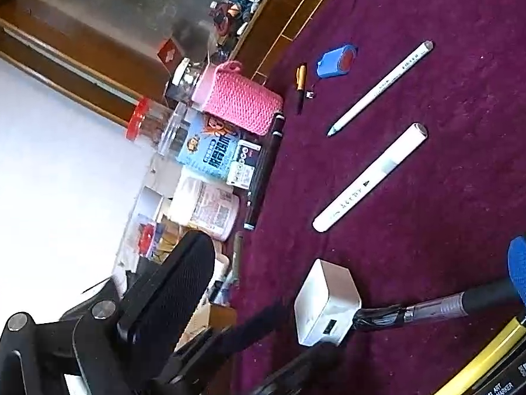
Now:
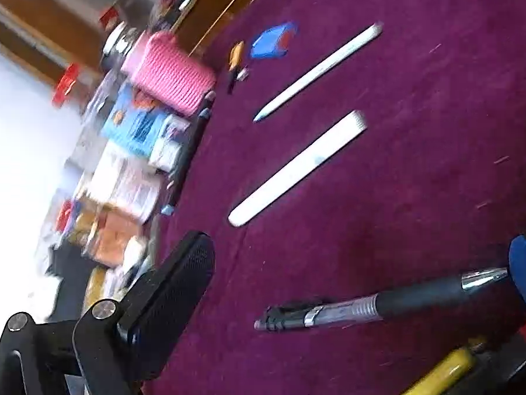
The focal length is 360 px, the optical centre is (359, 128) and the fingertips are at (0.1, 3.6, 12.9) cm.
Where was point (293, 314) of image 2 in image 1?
[383, 312]
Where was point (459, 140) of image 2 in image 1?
[508, 141]
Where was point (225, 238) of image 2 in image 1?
[307, 245]
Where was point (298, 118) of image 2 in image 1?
[366, 132]
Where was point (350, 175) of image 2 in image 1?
[417, 180]
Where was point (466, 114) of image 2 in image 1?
[513, 116]
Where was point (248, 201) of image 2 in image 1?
[329, 209]
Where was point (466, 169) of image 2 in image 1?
[517, 167]
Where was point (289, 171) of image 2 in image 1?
[363, 180]
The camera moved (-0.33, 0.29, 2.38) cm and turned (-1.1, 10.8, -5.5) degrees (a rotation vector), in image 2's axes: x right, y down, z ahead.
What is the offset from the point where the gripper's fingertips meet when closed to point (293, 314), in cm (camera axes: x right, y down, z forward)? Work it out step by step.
In image 1: (383, 312)
Lens distortion: too large to triangulate
Depth by eye ≈ 16.2 cm
Right of the camera ≈ -3.3 cm
Down from the camera ≈ 9.4 cm
From the fingertips = (right, down, depth) − fingertips = (-3.3, 9.4, 16.2) − (0.1, 3.6, 12.9) = (-3.4, 5.8, 3.3) cm
Would closing now pinch that exact spot? no
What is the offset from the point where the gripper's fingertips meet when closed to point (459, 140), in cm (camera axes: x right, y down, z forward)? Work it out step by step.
In image 1: (508, 141)
Lens distortion: too large to triangulate
Depth by eye ≈ 15.5 cm
Right of the camera = (x − centre x) × depth ÷ focal length = (459 − 359) × 15.5 ÷ 360 = 4.3 cm
Down from the camera = (y − centre y) × depth ÷ focal length = (140 − 128) × 15.5 ÷ 360 = 0.5 cm
From the fingertips = (right, down, depth) − fingertips = (4.3, 0.5, 15.5) − (0.1, 3.6, 12.9) = (4.2, -3.1, 2.6) cm
Would closing now pinch that exact spot? no
